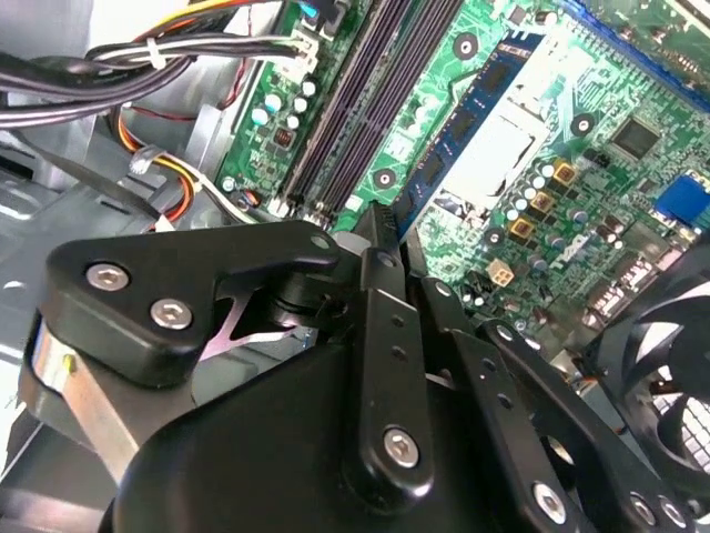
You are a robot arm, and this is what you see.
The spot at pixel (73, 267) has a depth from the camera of 7 centimeters.
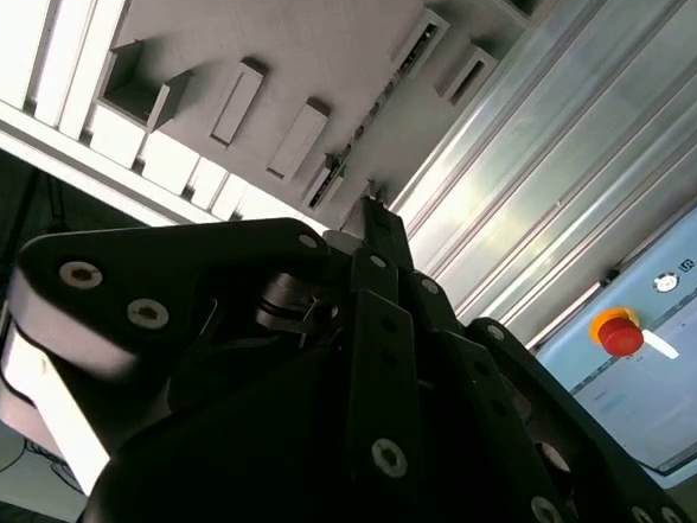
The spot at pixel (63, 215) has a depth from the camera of 121 centimeters.
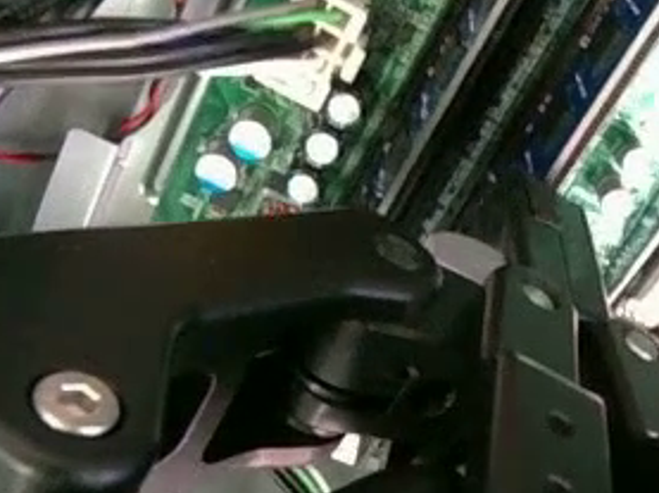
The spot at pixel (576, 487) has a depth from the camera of 8 centimeters.
